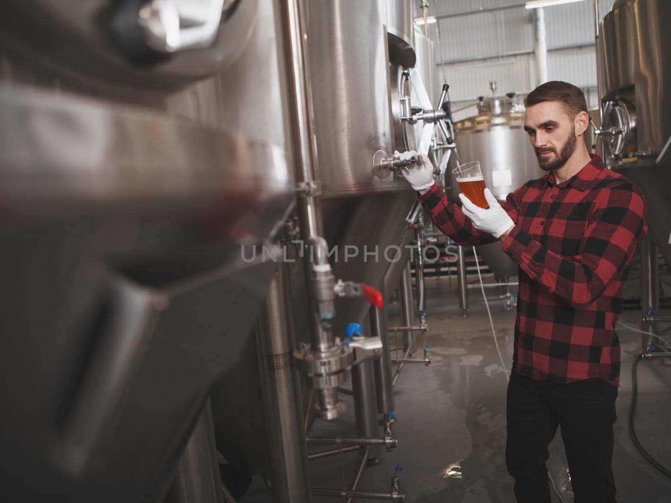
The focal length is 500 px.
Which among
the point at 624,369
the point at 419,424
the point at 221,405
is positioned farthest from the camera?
the point at 624,369

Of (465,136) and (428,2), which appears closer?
(465,136)

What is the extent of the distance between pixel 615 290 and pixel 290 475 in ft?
2.96

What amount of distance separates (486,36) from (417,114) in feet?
25.2

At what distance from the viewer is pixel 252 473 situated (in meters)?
1.68

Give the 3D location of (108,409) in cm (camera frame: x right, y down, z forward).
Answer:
(-15, 10, 33)

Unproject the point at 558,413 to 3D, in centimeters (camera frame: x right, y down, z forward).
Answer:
(59, 43, 130)

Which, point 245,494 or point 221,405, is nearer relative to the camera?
point 221,405

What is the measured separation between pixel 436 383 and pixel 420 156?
195 centimetres

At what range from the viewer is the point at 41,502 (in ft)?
1.14

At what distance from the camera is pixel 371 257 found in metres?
1.57

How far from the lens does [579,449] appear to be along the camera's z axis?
124 cm

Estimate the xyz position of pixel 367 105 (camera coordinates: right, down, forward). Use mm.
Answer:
(81, -367, 1258)

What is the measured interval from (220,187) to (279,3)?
0.50 metres

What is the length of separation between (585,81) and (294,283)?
27.8ft

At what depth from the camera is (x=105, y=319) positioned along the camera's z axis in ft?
1.08

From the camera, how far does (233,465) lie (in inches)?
67.5

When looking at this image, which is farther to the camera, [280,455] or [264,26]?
[280,455]

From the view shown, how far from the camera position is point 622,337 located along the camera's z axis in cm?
351

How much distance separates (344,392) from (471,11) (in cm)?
741

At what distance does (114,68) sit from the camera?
1.21 feet

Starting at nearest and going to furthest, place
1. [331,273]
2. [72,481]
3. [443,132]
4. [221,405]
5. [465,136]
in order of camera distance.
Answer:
1. [72,481]
2. [331,273]
3. [221,405]
4. [443,132]
5. [465,136]

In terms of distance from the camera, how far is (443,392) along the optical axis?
9.03 ft
